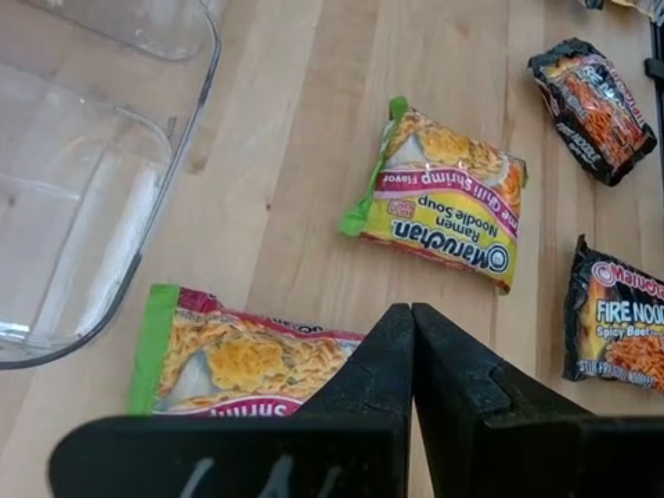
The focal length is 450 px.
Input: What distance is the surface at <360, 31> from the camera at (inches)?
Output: 14.6 inches
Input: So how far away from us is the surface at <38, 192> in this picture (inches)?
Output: 10.2 inches
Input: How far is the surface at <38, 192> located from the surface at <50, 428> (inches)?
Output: 4.9 inches
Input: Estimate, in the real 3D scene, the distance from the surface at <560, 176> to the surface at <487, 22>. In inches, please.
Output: 6.7 inches
